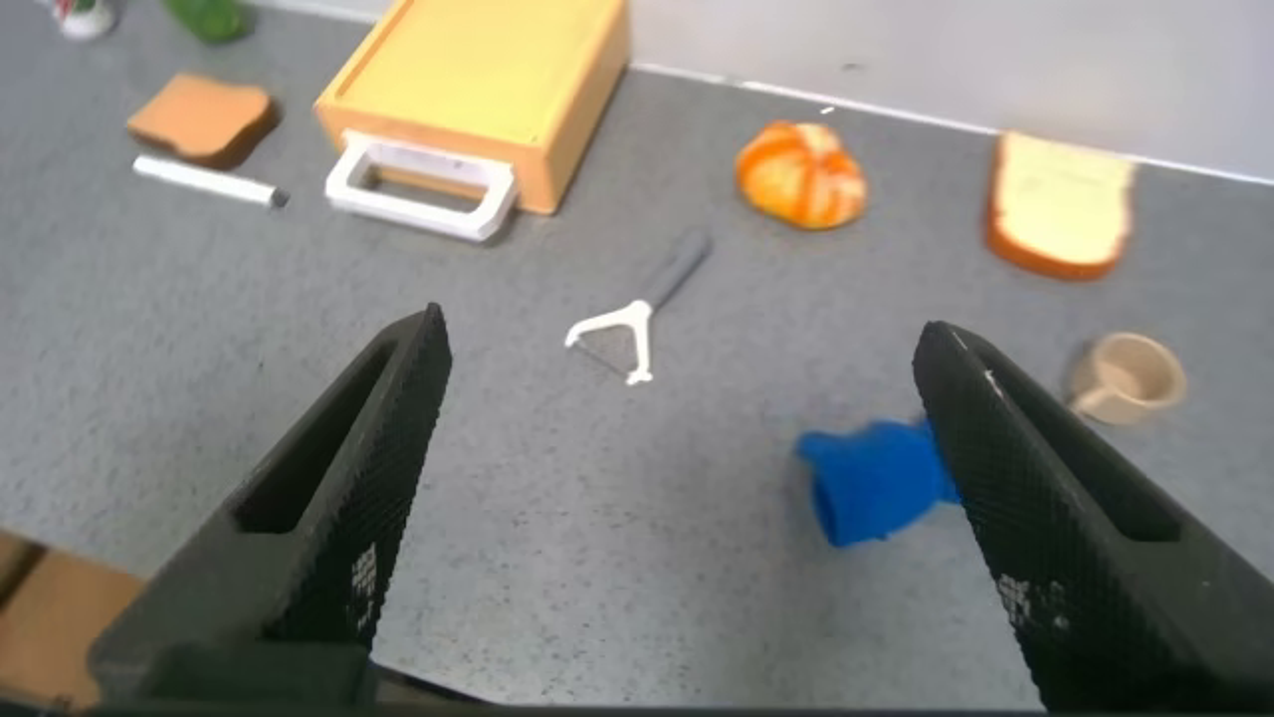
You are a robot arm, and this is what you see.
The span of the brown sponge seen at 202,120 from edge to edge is 11.7 cm.
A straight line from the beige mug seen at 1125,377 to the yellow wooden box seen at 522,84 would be 49.5 cm long.
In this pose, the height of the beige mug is 3.8 cm.
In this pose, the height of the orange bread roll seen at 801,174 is 4.8 cm.
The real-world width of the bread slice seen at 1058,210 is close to 10.7 cm.
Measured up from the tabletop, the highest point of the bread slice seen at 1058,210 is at 1.8 cm.
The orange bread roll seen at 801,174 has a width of 10.6 cm.
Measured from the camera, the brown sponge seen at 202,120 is 58.2 cm away.
